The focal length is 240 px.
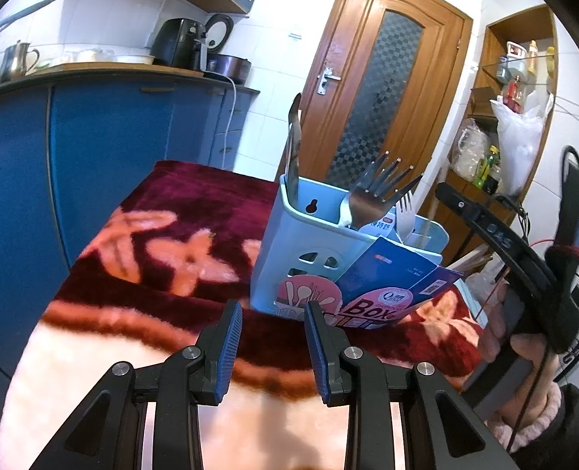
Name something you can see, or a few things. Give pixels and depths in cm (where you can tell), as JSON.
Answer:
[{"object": "light blue utensil holder", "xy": [280, 246], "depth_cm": 17.2}, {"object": "kettle", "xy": [17, 59]}, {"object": "white plastic fork", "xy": [405, 211], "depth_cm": 22.3}, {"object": "blue label card", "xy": [389, 286], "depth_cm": 17.5}, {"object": "air fryer", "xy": [178, 43]}, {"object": "red floral blanket", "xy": [178, 219], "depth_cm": 28.3}]

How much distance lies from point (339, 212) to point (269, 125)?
4.455ft

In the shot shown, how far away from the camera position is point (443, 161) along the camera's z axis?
118.6cm

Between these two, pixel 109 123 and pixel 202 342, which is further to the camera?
pixel 109 123

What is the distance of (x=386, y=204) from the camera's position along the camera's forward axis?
0.460 feet

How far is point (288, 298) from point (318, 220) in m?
0.078

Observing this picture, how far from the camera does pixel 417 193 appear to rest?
1381 mm

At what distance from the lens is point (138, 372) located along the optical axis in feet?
0.203

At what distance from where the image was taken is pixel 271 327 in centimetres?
19.9

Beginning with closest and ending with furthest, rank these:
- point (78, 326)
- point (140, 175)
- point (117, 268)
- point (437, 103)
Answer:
point (78, 326) < point (117, 268) < point (140, 175) < point (437, 103)

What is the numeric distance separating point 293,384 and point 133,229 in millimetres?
231

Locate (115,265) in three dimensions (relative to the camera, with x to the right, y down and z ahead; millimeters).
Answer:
(-185, 31, 207)

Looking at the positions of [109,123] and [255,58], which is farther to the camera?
[255,58]

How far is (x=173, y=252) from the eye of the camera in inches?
9.31

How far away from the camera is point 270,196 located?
0.427m

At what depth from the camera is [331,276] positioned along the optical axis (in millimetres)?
181

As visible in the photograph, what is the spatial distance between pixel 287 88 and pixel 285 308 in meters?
1.422

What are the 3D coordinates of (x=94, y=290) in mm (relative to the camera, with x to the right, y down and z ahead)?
(-172, 48, 157)
